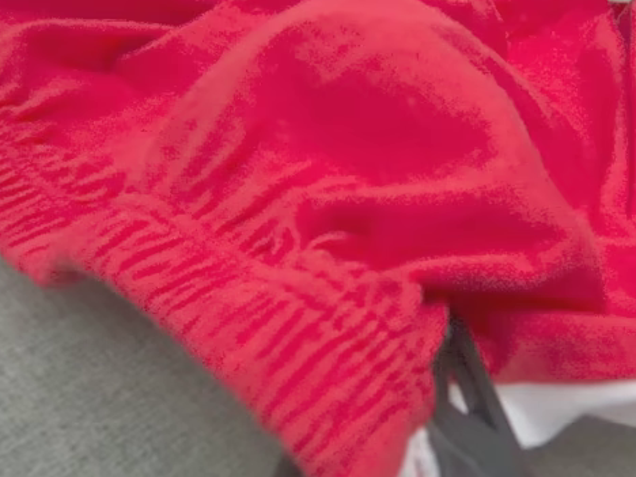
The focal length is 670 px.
distance from camera to the surface at [337, 80]?
Roughly 11.1 cm

What distance is there between the surface at [301, 333] and the surface at [337, 80]?
Roughly 4.6 cm

Camera distance of the surface at [301, 333]?
Roughly 8.6 cm

What depth would a depth sensor at the camera report for the surface at [305, 374]?
Roughly 8.2 cm

Can you tell how far the surface at [140, 328] is from the camera?
Roughly 14.7 cm

